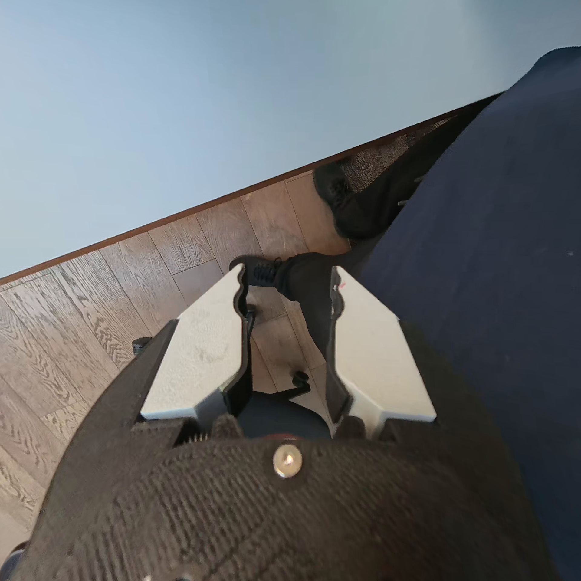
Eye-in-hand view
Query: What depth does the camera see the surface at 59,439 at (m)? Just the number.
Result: 0.945
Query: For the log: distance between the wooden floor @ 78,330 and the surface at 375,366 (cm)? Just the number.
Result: 110.2
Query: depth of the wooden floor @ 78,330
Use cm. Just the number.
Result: 85.5
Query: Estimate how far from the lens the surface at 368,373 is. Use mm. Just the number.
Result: 72
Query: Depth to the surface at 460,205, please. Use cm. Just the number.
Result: 13.4
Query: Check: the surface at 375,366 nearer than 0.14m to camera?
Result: Yes.
